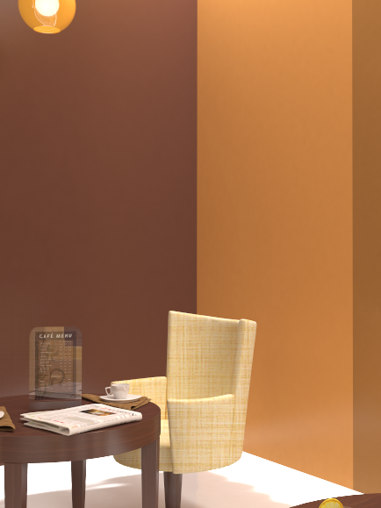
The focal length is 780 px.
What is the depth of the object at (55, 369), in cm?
317.8
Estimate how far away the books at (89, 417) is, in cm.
291.5
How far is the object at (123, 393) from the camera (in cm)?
333.0
